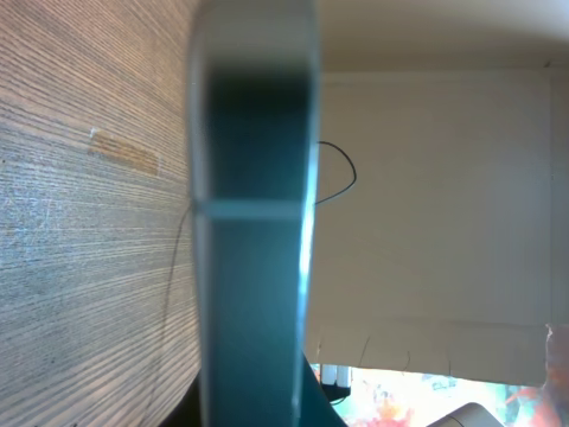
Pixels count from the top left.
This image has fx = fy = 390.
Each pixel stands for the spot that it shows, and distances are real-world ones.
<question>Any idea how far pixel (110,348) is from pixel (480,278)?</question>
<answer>Estimated: 946 mm.</answer>
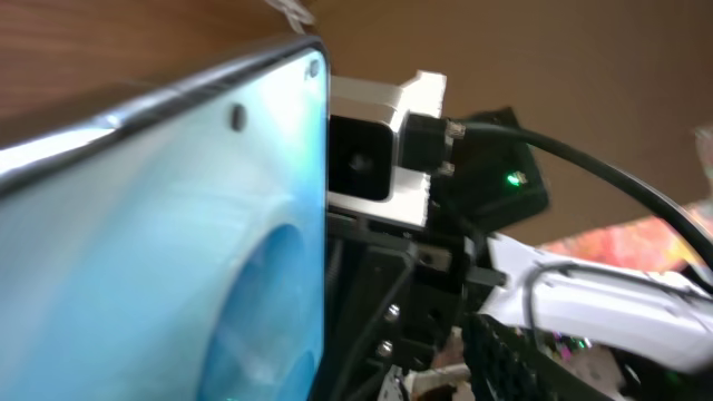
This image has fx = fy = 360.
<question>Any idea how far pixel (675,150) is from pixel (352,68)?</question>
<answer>Estimated: 725 mm.</answer>
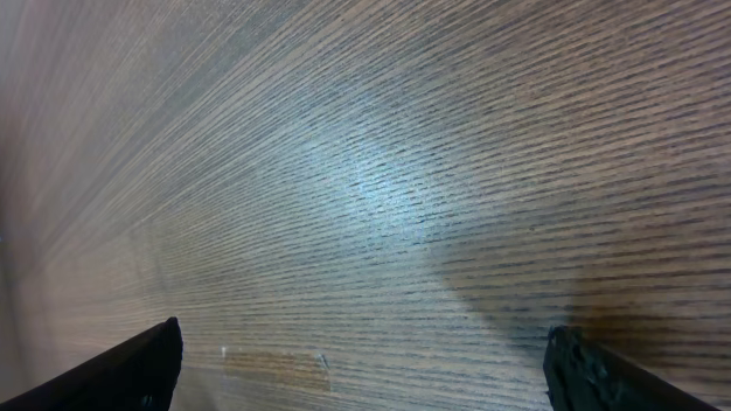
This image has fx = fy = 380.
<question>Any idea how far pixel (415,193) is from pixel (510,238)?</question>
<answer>Estimated: 34 mm.</answer>
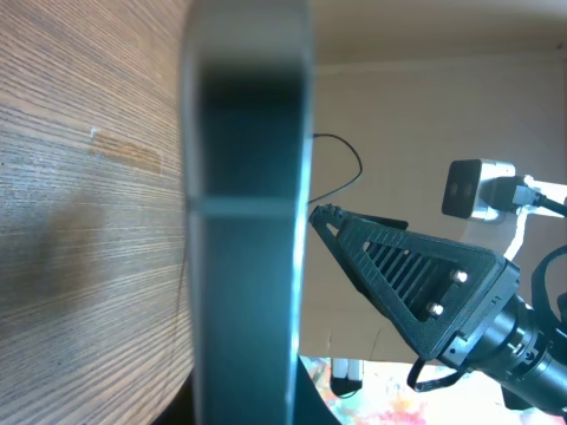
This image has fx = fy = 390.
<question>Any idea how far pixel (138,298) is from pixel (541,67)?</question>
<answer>Estimated: 1055 mm.</answer>
